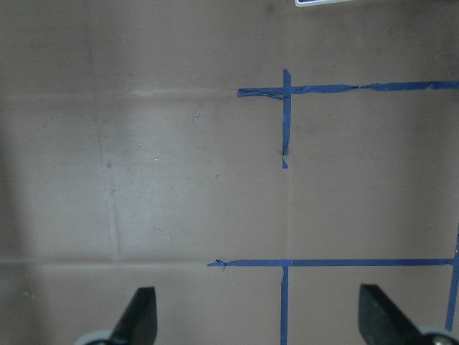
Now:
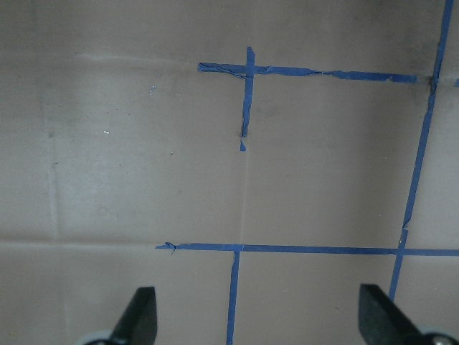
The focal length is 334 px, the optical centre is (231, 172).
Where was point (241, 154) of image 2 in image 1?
[283, 171]
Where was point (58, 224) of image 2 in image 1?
[118, 246]
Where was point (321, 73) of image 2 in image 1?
[358, 88]
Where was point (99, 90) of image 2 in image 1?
[149, 122]
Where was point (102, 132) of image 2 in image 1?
[154, 160]
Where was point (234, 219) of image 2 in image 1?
[281, 235]
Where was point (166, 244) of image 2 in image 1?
[217, 261]
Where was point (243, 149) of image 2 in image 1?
[285, 166]
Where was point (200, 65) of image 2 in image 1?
[239, 90]
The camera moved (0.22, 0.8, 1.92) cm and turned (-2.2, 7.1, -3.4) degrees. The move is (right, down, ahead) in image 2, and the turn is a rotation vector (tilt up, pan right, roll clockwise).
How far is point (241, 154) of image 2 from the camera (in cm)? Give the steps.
In image 1: (283, 171)
Lens distortion: small
With the camera's turn undone = (283, 171) rotated by (2.2, -7.1, 3.4) degrees = (242, 160)
Disparity in y = 160 - 154 = 6 px, too small to triangulate
Depth by eye ≈ 43.9 cm
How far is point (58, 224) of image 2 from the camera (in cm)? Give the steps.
In image 1: (118, 246)
Lens distortion: small
With the camera's turn undone = (118, 246) rotated by (2.2, -7.1, 3.4) degrees = (67, 228)
Disparity in x = 67 - 58 = 9 px, too small to triangulate
Depth by eye ≈ 45.1 cm
